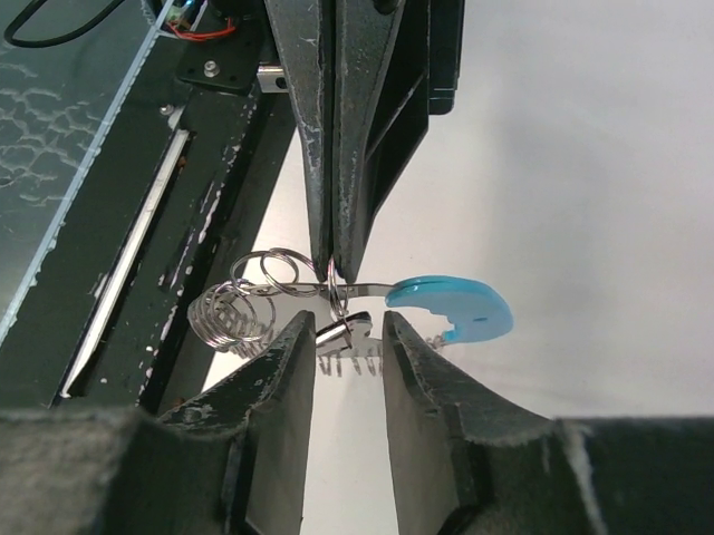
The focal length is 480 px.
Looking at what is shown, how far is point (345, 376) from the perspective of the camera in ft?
1.122

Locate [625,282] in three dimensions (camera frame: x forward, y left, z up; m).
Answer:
(0.354, -0.198, -0.011)

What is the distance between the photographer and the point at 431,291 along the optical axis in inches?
6.71

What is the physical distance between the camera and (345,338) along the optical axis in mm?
174

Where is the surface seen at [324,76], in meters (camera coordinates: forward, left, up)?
(0.137, 0.009, 0.055)

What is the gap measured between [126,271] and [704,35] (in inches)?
21.08

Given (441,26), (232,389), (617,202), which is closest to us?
(232,389)

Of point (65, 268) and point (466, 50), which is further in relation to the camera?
point (466, 50)

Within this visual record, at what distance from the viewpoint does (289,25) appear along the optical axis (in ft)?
0.443

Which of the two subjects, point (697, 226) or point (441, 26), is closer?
point (441, 26)

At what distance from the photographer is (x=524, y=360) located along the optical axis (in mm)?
339

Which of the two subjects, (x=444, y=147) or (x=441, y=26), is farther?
(x=444, y=147)

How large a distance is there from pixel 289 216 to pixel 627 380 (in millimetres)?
275

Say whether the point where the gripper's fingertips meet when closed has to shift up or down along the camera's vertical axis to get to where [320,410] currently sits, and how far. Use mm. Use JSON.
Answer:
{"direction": "down", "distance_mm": 83}

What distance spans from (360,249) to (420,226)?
0.227m

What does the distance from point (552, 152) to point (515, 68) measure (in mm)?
88

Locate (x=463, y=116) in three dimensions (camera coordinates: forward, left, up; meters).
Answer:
(0.407, -0.090, 0.128)

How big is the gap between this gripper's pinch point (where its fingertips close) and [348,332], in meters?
0.024

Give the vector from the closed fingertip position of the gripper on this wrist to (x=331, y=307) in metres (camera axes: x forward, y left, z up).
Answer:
(0.014, 0.006, 0.004)

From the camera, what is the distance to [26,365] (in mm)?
353

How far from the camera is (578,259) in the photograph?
1.186ft

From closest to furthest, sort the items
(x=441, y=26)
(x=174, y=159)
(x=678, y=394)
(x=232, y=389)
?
1. (x=232, y=389)
2. (x=441, y=26)
3. (x=678, y=394)
4. (x=174, y=159)

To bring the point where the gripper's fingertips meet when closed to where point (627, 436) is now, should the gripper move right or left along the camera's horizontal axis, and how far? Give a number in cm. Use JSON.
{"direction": "right", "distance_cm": 2.2}

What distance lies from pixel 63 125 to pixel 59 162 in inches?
1.49

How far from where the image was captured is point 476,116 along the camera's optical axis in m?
0.407

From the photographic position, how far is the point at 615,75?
0.414 meters

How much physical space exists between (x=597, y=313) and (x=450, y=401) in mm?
309
